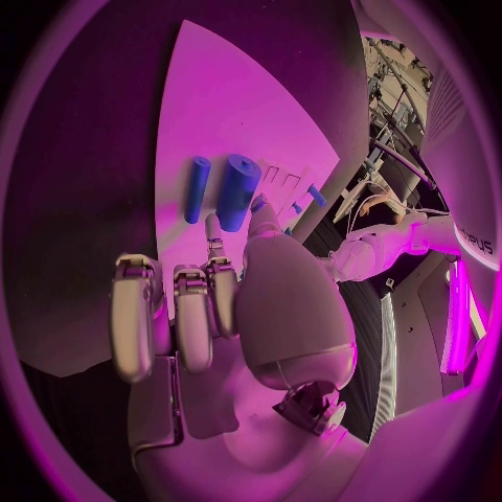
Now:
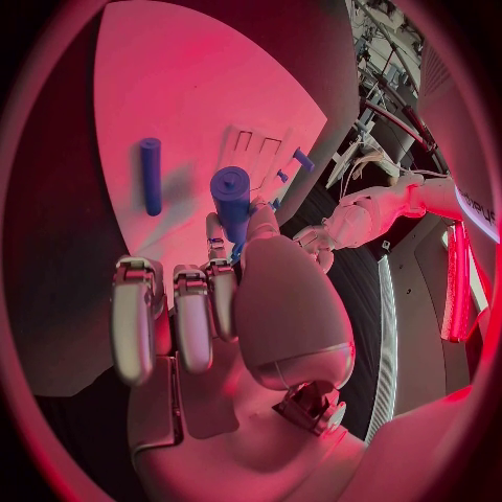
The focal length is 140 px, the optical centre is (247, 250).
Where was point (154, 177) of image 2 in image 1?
[200, 190]
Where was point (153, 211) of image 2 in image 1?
[191, 220]
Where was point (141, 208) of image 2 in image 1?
[179, 215]
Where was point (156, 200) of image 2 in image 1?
[196, 210]
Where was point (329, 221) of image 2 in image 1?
[336, 254]
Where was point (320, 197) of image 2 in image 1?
[328, 232]
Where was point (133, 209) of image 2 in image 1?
[172, 214]
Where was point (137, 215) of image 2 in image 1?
[174, 220]
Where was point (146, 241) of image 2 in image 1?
[175, 245]
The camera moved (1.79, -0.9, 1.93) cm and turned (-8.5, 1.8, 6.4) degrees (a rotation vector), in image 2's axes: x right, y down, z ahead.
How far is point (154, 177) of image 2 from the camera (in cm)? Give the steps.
In image 1: (200, 190)
Lens distortion: too large to triangulate
Estimated depth: about 8.0 cm
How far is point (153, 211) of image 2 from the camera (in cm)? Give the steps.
In image 1: (191, 220)
Lens distortion: too large to triangulate
Estimated depth: about 9.7 cm
